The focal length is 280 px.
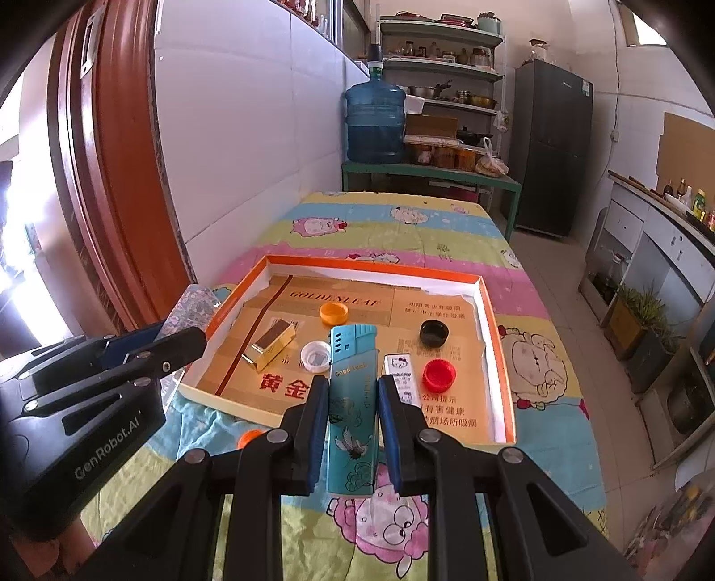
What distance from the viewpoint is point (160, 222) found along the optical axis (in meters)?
0.28

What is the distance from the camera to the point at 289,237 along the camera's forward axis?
0.49 metres

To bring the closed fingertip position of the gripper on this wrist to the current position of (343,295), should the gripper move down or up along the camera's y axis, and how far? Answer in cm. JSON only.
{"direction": "up", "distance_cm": 5.9}

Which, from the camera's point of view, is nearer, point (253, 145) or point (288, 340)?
point (288, 340)

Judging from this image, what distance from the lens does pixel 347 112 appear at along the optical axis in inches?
38.18

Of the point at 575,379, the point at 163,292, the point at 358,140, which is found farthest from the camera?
the point at 358,140

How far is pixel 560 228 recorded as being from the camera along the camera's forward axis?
1.76 meters

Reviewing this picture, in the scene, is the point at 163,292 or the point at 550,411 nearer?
the point at 550,411

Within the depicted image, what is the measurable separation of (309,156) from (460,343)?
0.72 metres

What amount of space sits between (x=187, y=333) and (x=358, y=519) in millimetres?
167

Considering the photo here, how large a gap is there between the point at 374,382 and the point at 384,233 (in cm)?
42.4

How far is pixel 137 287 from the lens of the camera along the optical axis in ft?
0.89

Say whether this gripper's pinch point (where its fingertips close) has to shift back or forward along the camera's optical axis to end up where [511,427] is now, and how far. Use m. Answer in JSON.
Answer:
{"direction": "forward", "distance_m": 0.044}

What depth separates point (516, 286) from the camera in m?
0.37

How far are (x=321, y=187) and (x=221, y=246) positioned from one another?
0.57 metres

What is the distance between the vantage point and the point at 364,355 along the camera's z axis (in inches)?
4.91

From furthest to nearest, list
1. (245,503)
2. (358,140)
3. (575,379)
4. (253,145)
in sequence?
(358,140), (253,145), (575,379), (245,503)

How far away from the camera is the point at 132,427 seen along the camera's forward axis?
0.06 meters

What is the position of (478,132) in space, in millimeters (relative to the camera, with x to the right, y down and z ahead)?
(1063, -1545, 1803)

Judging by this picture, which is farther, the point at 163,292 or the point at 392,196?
the point at 392,196

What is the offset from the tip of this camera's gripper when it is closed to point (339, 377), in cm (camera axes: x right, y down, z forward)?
(-0.8, -0.7, -0.8)

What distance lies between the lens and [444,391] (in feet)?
0.78

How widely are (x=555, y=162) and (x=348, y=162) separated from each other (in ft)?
5.49

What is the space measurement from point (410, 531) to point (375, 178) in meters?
2.01

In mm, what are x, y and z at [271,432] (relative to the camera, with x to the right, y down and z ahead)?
(-27, 39, 79)

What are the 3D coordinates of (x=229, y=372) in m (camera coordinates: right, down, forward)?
(-0.127, 0.062, 0.255)

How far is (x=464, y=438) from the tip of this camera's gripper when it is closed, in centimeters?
13.5
